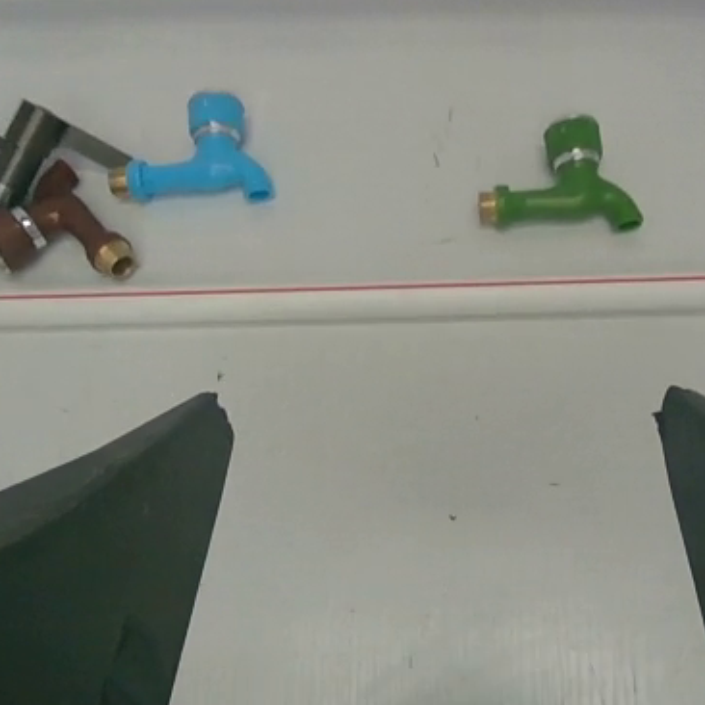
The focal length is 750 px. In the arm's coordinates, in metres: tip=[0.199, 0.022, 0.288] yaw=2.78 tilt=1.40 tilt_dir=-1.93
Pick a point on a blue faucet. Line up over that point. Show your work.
Blue faucet: pixel (220, 166)
Where the gripper would land: (459, 613)
Offset right in the picture ≈ -0.160 m
Offset up in the picture ≈ 0.284 m
Picture right, in the arm's axes = (cos(yaw), sin(yaw)) = (cos(2.78), sin(2.78)) = (-0.935, 0.354)
Picture up, in the arm's axes = (-sin(yaw), cos(yaw)) = (-0.354, -0.935)
Move = offset right × picture right + offset up × picture up = -0.160 × (-0.935, 0.354) + 0.284 × (-0.354, -0.935) = (0.049, -0.322) m
New position = tip + move = (0.199, 0.022) + (0.049, -0.322) = (0.248, -0.300) m
Length of the move = √(0.049² + (-0.322)²) = 0.326 m
Already lined up (within 0.02 m)? 0.326 ≥ 0.02, so no
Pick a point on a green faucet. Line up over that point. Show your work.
Green faucet: pixel (578, 195)
Where the gripper would land: (459, 613)
Offset right in the picture ≈ 0.081 m
Offset up in the picture ≈ 0.254 m
Picture right, in the arm's axes = (cos(yaw), sin(yaw)) = (cos(2.78), sin(2.78)) = (-0.935, 0.354)
Picture up, in the arm's axes = (-sin(yaw), cos(yaw)) = (-0.354, -0.935)
Move = offset right × picture right + offset up × picture up = 0.081 × (-0.935, 0.354) + 0.254 × (-0.354, -0.935) = (-0.166, -0.209) m
New position = tip + move = (0.199, 0.022) + (-0.166, -0.209) = (0.033, -0.187) m
Length of the move = √((-0.166)² + (-0.209)²) = 0.267 m
Already lined up (within 0.02 m)? 0.267 ≥ 0.02, so no
